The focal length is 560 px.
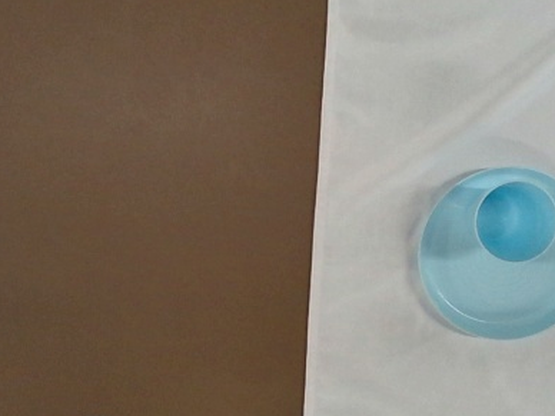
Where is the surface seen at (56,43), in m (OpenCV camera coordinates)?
(-0.234, -0.174, 0.613)

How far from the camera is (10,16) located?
616 millimetres

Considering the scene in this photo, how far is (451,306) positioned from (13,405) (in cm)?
51.5

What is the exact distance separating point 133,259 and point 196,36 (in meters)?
0.25

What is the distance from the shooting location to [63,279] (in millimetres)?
631

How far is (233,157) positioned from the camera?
0.60 m

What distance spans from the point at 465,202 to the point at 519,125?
9.7cm

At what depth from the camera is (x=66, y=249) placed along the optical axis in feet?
2.06

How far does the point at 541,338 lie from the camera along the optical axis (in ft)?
1.90

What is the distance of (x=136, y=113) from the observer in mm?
609

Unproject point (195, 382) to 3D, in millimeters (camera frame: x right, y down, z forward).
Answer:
(-93, 198, 624)

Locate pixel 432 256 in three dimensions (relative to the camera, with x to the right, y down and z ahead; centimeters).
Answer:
(16.5, 5.2, 58.0)

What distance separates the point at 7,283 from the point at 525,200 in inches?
22.48

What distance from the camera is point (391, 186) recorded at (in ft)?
1.92

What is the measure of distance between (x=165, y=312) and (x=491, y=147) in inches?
15.56

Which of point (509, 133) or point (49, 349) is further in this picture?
point (49, 349)

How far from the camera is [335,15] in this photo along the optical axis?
580mm

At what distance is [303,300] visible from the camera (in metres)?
0.60

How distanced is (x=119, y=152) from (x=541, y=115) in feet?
1.47

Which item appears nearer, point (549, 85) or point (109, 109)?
point (549, 85)

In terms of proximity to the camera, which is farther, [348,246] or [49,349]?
[49,349]
